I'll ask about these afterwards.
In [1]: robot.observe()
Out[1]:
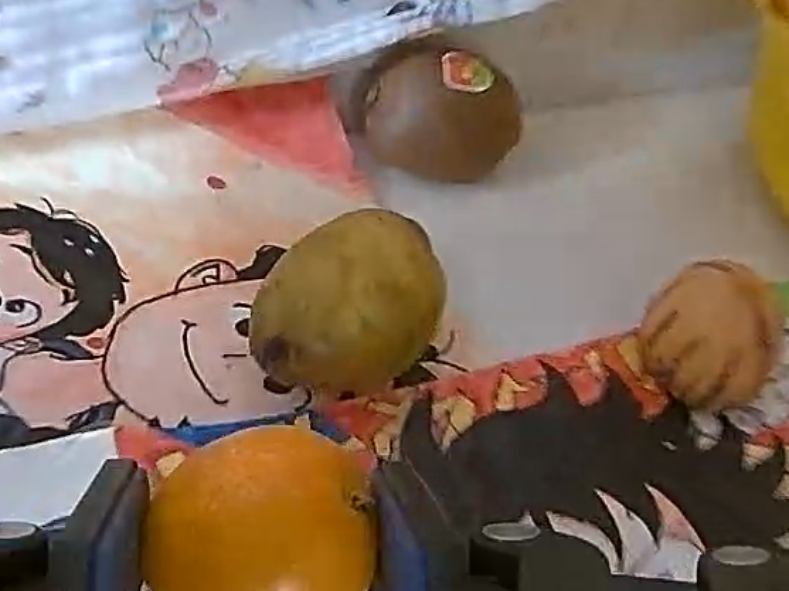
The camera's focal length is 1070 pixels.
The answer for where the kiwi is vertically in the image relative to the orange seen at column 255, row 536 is up.
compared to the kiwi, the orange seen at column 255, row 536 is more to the left in this shot.
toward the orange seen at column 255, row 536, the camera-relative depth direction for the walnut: closer
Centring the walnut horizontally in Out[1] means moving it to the left.
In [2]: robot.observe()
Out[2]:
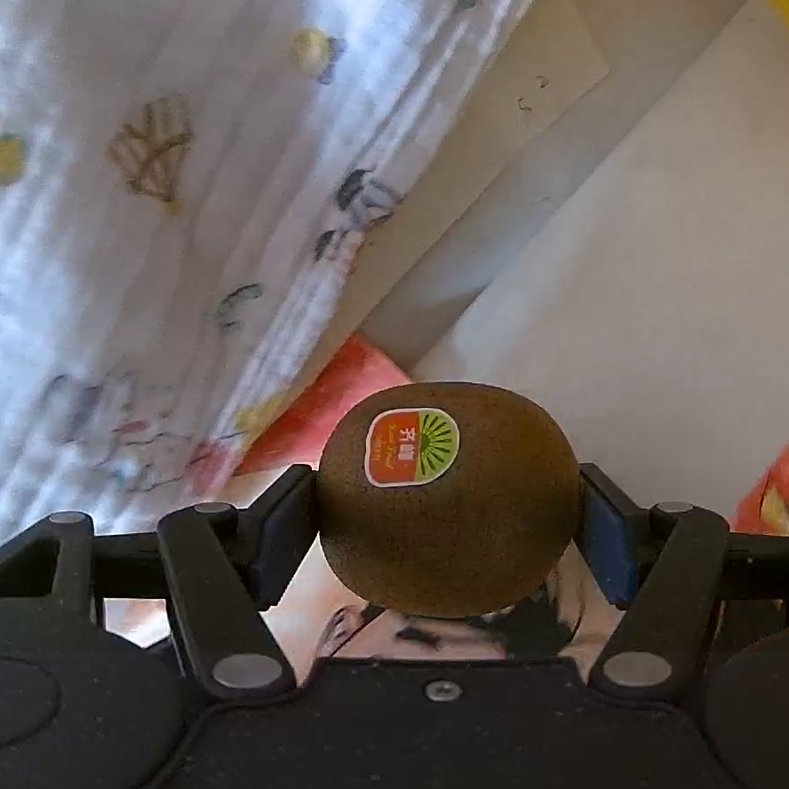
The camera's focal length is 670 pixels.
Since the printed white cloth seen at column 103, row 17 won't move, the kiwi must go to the left in the image to meet it.
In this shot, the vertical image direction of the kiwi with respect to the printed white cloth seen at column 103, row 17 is down.
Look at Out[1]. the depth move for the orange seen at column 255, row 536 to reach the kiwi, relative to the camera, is farther
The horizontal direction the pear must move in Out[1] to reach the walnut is right.
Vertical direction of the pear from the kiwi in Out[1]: down
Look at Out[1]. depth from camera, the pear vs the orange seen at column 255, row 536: farther
